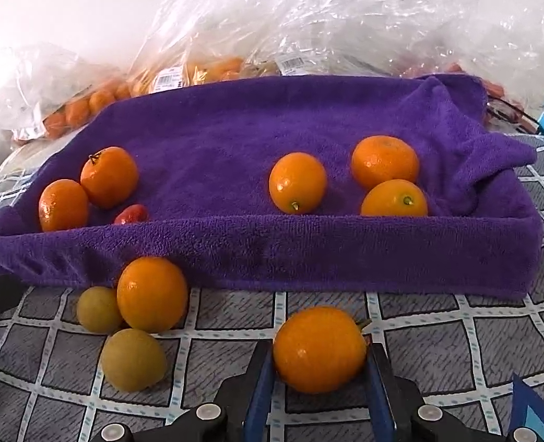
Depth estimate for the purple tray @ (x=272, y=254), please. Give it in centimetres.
about 13.5 centimetres
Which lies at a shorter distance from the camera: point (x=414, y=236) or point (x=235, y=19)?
point (x=414, y=236)
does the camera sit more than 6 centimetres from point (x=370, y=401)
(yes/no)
yes
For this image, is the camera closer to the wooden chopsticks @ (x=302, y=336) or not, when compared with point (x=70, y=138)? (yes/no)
can't see any wooden chopsticks
